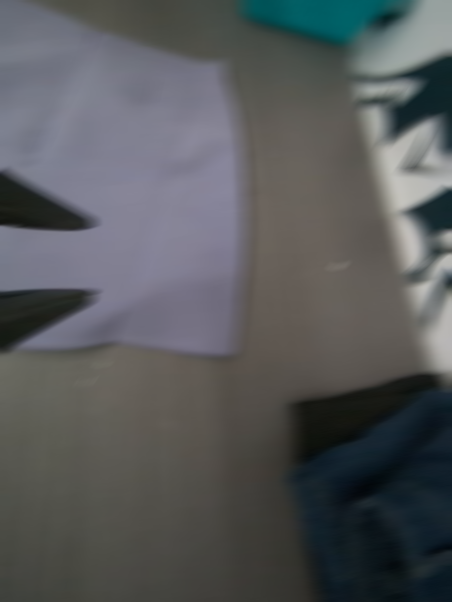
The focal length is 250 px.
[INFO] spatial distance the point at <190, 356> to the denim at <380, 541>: 7.6 inches
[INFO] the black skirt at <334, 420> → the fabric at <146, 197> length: 11.9 inches
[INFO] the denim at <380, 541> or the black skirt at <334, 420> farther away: the black skirt
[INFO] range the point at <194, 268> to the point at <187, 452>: 7.0 inches
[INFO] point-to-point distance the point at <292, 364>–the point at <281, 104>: 15.1 inches
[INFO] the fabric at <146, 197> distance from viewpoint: 11.0 inches
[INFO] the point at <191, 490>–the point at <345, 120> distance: 21.2 inches
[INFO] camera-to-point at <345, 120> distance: 15.4 inches
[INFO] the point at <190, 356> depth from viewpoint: 10.6 inches
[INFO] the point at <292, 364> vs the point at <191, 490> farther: the point at <292, 364>
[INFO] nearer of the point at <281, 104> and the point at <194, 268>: the point at <194, 268>
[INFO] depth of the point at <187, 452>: 10.2 inches
